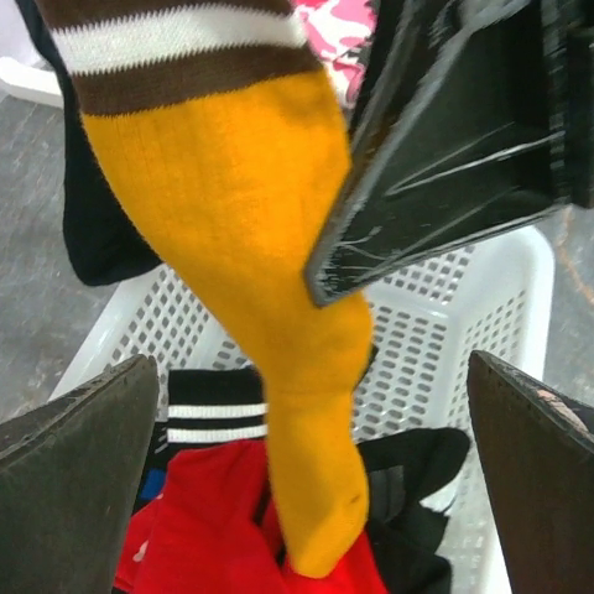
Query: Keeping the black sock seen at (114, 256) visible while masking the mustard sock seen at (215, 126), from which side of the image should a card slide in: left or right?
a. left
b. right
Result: b
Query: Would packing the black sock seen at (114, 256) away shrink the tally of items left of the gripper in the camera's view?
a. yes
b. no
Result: a
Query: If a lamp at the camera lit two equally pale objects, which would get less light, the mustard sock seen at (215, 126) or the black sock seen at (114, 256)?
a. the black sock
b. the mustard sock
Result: a
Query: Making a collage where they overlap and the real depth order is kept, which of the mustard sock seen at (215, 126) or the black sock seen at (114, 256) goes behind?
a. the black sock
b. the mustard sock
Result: a
